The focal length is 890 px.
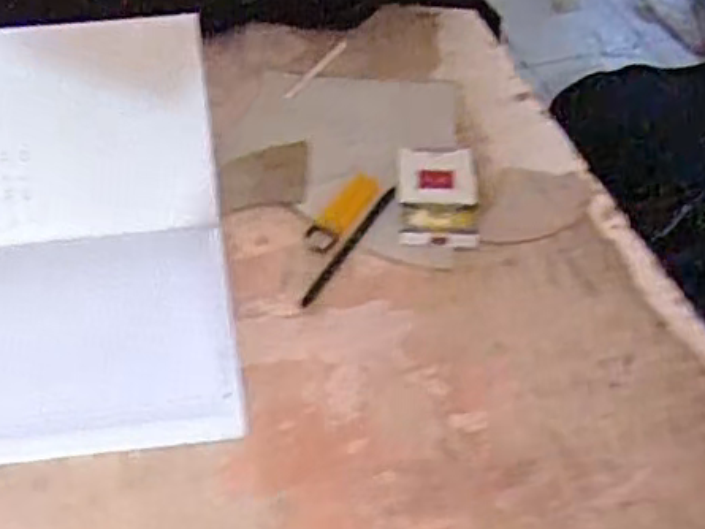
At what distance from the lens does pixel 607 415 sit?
0.62 metres

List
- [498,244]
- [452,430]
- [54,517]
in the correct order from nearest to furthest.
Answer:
1. [54,517]
2. [452,430]
3. [498,244]

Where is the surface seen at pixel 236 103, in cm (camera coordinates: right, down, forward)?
(-10.6, -14.4, 78.4)

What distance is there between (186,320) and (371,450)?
15.8 centimetres

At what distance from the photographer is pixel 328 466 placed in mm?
583

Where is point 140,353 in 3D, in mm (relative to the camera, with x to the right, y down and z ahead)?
(-149, 62, 608)

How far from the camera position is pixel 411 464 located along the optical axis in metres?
0.59

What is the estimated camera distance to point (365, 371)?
0.63 metres

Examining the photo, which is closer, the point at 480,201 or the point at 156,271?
the point at 156,271

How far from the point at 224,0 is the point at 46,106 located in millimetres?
462

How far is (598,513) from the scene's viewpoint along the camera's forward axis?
574 millimetres

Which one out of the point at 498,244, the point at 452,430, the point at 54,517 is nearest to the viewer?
the point at 54,517

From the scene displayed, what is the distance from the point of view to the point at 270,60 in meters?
0.81

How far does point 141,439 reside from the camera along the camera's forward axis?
578mm

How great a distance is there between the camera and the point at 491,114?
79.9 cm

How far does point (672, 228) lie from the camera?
1.82 m

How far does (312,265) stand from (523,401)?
0.588 feet

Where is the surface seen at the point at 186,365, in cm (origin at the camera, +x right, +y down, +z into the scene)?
(-11.7, 7.0, 61.2)

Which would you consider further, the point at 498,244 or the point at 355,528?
the point at 498,244

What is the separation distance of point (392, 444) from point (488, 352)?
101 mm

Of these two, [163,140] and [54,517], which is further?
[163,140]

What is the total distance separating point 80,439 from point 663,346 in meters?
0.40

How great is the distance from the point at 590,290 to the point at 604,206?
8.9 cm
